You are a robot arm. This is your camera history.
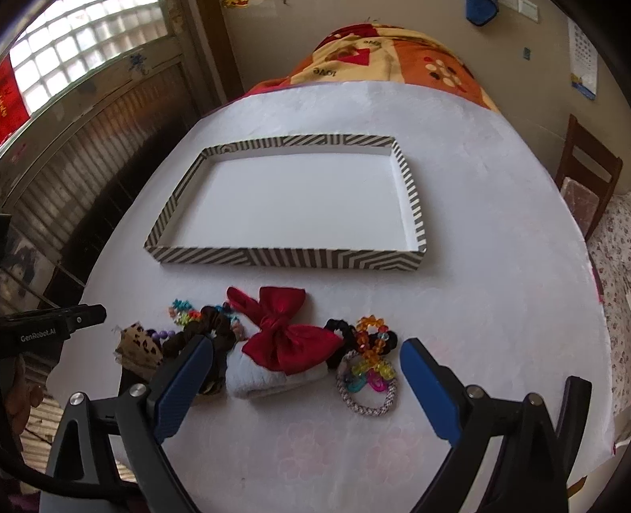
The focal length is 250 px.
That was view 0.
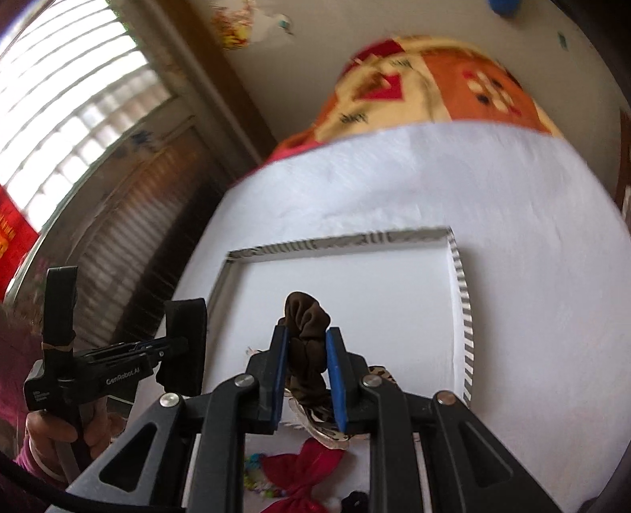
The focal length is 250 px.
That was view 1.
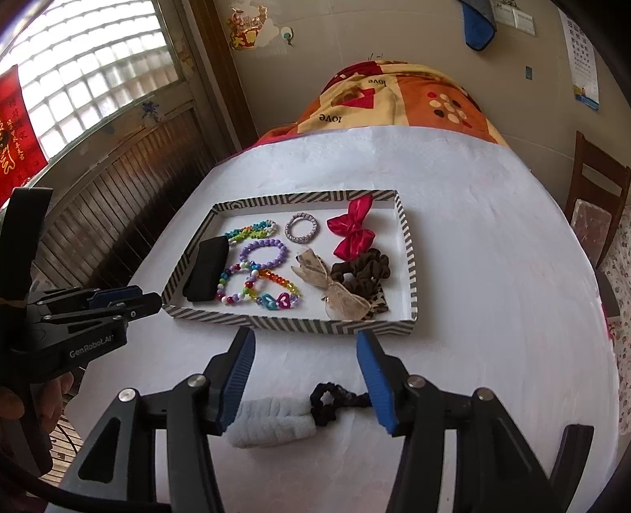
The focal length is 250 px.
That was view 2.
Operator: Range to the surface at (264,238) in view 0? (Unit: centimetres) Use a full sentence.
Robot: From where the picture was taken, the surface at (264,238) in view 0 is about 28.7 centimeters away.
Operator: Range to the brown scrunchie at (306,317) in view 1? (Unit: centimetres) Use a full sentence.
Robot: The depth at the brown scrunchie at (306,317) in view 1 is 11.9 centimeters.
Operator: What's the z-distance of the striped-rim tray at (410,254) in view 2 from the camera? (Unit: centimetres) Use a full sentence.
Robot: The striped-rim tray at (410,254) in view 2 has a depth from the camera of 27.9 centimeters.
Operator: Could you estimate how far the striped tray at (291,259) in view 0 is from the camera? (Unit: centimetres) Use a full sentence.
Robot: Relative to the camera, the striped tray at (291,259) in view 0 sits at a depth of 24.6 centimeters.
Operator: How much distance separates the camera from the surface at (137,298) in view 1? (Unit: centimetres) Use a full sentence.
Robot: In camera coordinates, the surface at (137,298) in view 1 has a depth of 43.7 centimeters.
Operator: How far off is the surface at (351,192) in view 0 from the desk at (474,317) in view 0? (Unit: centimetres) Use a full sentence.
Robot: The segment joining the desk at (474,317) in view 0 and the surface at (351,192) in view 0 has a length of 21.9 centimeters.
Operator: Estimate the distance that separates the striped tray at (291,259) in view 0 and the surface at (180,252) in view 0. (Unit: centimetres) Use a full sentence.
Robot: The striped tray at (291,259) in view 0 and the surface at (180,252) in view 0 are 13.2 centimeters apart.
